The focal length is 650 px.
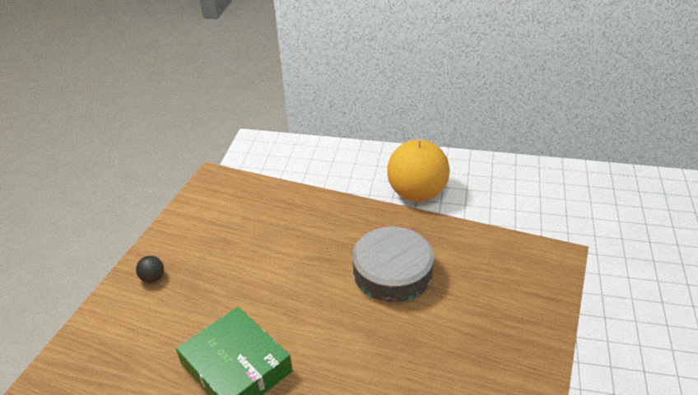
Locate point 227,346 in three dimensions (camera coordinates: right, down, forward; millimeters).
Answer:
(-113, 138, 603)

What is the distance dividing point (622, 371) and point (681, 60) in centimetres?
58.2

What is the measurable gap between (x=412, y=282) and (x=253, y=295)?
0.553 ft

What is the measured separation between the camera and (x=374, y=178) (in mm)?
824

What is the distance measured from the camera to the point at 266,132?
0.908m

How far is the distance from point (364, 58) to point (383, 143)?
0.844 ft

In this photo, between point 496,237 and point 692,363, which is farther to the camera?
point 496,237

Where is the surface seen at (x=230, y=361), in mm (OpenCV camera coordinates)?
(-108, 149, 590)

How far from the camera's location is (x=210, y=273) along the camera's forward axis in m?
0.710

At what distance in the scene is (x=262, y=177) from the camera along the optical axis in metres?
0.833

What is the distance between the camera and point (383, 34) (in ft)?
3.433

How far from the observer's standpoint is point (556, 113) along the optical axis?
107.9cm

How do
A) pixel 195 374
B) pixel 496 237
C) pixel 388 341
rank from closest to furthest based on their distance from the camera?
pixel 195 374 < pixel 388 341 < pixel 496 237

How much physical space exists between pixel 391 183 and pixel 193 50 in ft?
7.264

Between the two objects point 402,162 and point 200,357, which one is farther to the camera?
point 402,162

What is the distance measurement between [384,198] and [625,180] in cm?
30.1

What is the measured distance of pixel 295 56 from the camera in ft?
3.625

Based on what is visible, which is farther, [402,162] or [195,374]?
[402,162]

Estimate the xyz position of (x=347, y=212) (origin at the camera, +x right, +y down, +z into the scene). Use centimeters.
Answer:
(-0.1, 1.8, 77.7)

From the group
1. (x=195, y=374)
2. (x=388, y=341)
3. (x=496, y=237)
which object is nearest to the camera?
(x=195, y=374)

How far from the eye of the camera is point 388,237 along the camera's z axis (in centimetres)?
69.3

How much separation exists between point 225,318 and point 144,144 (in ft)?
5.806

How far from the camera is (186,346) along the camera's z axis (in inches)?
23.80
